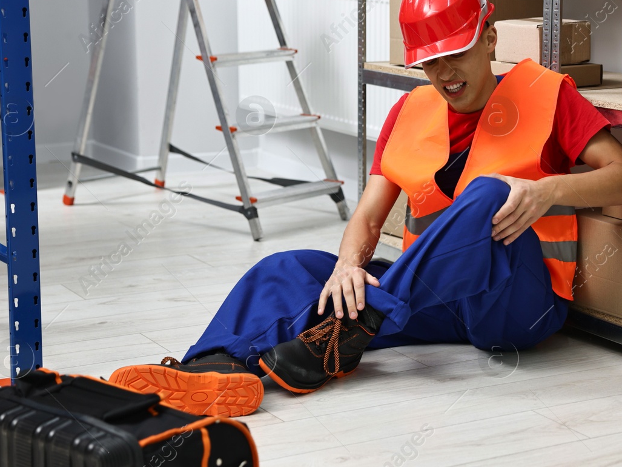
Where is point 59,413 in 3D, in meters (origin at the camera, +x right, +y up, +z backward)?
(-0.37, -0.26, -1.56)

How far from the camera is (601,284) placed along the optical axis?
247 centimetres

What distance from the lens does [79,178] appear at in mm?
4678

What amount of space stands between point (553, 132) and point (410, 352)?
64 cm

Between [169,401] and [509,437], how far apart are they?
0.67m

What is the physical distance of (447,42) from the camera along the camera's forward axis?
87.9 inches

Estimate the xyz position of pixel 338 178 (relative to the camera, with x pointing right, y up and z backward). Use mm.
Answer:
(122, 247, -4639)

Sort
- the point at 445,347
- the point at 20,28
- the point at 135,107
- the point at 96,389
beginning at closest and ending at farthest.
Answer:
the point at 96,389 → the point at 20,28 → the point at 445,347 → the point at 135,107

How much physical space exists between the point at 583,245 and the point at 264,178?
2.02 metres

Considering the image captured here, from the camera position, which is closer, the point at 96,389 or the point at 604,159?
the point at 96,389

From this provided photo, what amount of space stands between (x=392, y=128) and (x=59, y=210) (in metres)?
2.13

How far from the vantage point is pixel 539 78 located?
2.36 m

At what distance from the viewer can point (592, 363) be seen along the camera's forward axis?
7.95 feet

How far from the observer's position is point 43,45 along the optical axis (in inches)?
205

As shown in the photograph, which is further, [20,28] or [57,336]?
[57,336]

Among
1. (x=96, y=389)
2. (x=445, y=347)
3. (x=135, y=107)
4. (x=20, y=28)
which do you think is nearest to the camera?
(x=96, y=389)

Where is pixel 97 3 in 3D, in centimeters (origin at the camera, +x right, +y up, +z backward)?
(-104, 112, -516)

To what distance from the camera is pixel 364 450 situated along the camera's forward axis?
77.3 inches

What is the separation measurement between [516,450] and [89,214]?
8.71 feet

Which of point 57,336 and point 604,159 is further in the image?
point 57,336

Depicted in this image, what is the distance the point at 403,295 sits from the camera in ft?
7.06

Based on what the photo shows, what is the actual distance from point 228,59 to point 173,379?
2055 millimetres

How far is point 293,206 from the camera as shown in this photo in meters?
4.38
